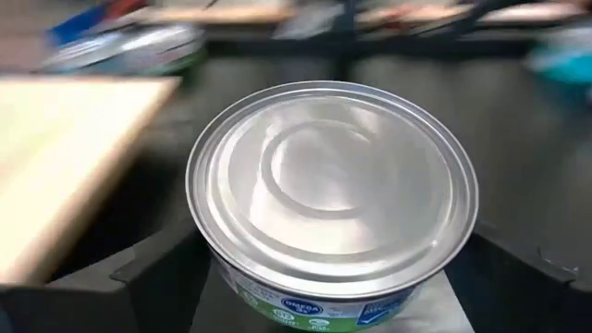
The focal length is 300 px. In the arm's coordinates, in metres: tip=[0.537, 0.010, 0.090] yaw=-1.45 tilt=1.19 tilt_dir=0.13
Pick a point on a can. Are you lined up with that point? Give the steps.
Can: at (331, 179)
Where the gripper would land if lowered vertically: (326, 221)
Gap right in the picture ≈ 0.001 m
Gap up in the picture ≈ -0.007 m (as if seen from straight overhead; perspective puts the point's pixel above the landing spot)
Picture right, in the arm's axes = (cos(yaw), sin(yaw)) = (cos(-1.45), sin(-1.45)) = (0.121, -0.993)
Picture up, in the arm's axes = (-sin(yaw), cos(yaw)) = (0.993, 0.121)
Move = gap right * picture right + gap up * picture up = 0.001 * (0.121, -0.993) + (-0.007) * (0.993, 0.121) = (-0.007, -0.002) m
Target = tip + move = (0.537, 0.010) + (-0.007, -0.002) = (0.530, 0.008) m
Distance to move = sqrt((-0.007)^2 + (-0.002)^2) = 0.007 m
Lined up (within 0.02 m)? 0.007 < 0.02, so yes
